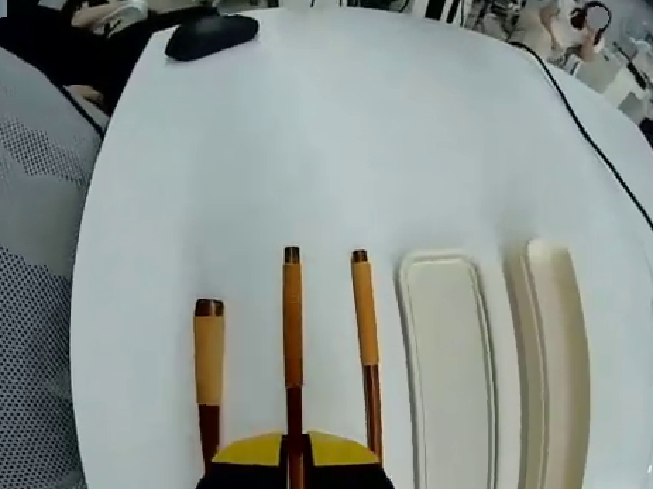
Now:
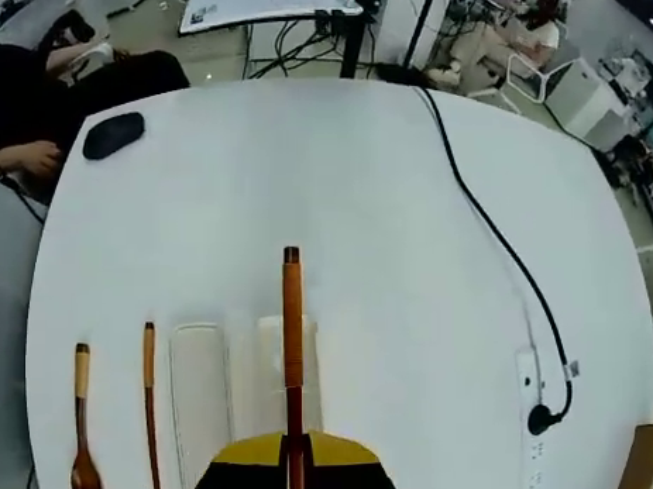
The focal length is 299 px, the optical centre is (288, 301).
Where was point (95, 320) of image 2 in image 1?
[228, 258]
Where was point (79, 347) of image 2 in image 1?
[202, 306]
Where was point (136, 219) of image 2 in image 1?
[280, 114]
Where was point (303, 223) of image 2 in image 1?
[501, 146]
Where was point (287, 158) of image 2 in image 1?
[452, 80]
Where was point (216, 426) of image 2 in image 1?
[475, 410]
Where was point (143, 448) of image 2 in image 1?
hidden
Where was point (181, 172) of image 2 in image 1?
[331, 72]
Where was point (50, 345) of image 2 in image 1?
[122, 314]
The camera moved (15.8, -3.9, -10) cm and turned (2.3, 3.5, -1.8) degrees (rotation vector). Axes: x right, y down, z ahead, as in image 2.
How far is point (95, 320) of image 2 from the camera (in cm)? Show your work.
In image 1: (228, 258)
Lens distortion: too large to triangulate
Estimated depth ≈ 26.3 cm
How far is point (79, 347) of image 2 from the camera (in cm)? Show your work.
In image 1: (202, 306)
Lens distortion: too large to triangulate
Estimated depth ≈ 24.9 cm
